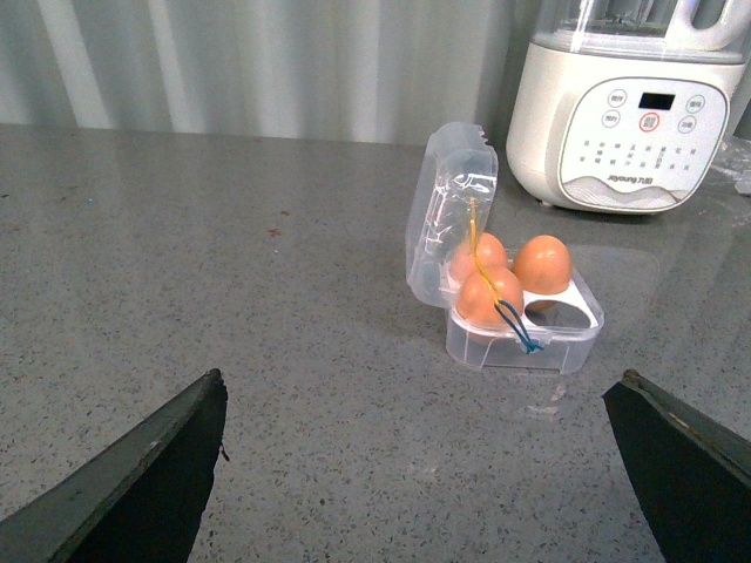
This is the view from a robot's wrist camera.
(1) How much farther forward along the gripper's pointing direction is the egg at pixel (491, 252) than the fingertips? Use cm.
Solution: 21.6 cm
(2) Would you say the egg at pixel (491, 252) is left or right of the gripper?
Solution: right
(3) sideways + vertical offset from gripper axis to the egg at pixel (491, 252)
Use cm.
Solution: 7.2 cm right and 7.2 cm down
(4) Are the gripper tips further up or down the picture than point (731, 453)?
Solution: up
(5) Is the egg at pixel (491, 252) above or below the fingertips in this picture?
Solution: above
